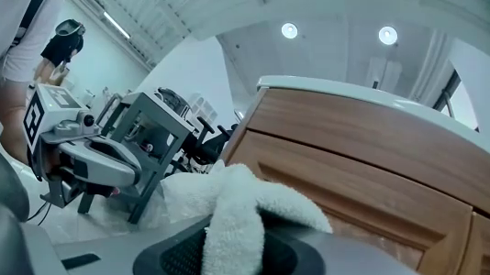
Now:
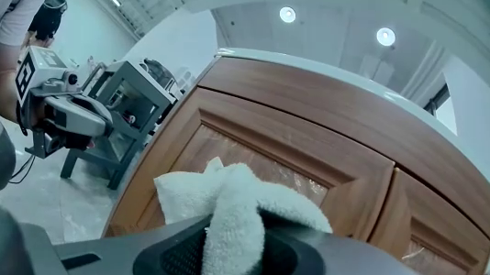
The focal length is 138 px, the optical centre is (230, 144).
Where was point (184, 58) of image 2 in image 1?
[196, 84]
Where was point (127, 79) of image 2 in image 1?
[143, 111]
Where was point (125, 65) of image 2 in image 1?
[140, 97]
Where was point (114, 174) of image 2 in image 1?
[134, 208]
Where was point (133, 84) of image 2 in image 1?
[150, 116]
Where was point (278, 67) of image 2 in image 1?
[349, 101]
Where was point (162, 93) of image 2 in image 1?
[179, 121]
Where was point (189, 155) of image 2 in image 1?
hidden
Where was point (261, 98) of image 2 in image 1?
[343, 147]
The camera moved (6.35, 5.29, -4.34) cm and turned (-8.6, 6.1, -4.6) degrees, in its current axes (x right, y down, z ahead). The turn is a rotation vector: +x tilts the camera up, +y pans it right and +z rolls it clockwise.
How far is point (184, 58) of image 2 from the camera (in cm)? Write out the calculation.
In image 1: (196, 84)
Lens distortion: too large to triangulate
Depth ≈ 340.3 cm
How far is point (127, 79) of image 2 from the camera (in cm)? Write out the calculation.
In image 1: (143, 111)
Lens distortion: too large to triangulate
Depth ≈ 67.8 cm
